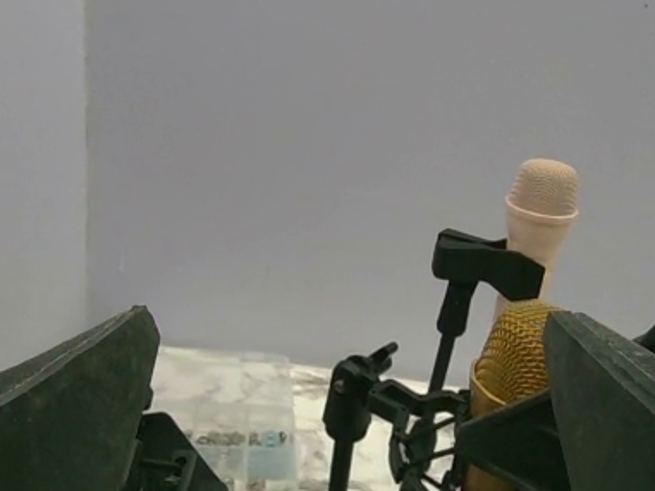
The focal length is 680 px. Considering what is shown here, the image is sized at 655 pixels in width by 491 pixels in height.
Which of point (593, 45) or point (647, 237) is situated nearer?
point (593, 45)

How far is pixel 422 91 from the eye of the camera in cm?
72.3

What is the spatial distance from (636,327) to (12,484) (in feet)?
2.758

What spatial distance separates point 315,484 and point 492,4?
1.710 ft

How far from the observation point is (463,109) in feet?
2.382

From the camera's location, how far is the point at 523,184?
1.457 ft

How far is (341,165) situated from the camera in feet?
2.504

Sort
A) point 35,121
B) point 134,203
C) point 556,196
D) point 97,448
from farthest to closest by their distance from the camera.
1. point 134,203
2. point 35,121
3. point 556,196
4. point 97,448

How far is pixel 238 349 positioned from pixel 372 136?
0.325 metres

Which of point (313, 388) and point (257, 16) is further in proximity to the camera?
point (313, 388)

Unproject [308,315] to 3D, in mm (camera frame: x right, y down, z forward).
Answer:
(-22, 86, 842)

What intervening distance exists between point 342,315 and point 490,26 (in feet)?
1.245

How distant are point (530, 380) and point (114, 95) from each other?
625mm

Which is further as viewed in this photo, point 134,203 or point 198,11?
point 134,203

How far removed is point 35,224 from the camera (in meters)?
0.674

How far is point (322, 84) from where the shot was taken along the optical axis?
2.391 ft

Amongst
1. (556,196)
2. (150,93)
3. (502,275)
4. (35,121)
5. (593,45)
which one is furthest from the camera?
(150,93)

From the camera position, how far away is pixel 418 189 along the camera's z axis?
76.7 centimetres

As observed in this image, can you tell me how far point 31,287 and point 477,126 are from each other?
48.9 cm

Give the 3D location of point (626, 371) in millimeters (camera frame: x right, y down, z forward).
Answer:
(46, 19, 100)

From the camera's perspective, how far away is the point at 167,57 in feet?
2.395

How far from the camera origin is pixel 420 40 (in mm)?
702

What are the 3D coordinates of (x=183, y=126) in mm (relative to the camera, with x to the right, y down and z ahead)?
(-158, -132, 759)
